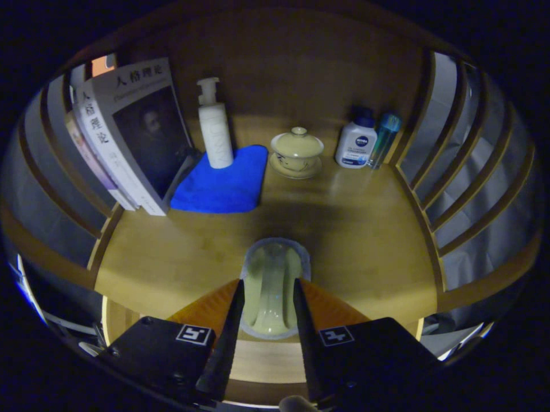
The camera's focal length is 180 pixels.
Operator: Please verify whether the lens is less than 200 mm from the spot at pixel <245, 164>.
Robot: No.
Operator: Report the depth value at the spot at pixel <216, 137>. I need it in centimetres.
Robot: About 27.3 cm.
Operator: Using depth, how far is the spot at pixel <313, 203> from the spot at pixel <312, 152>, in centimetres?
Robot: About 8.8 cm.
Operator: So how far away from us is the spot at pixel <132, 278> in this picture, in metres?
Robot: About 0.182 m.
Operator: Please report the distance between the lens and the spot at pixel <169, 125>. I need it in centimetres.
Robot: About 24.3 cm.
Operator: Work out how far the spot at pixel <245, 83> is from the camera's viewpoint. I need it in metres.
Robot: About 0.223 m.
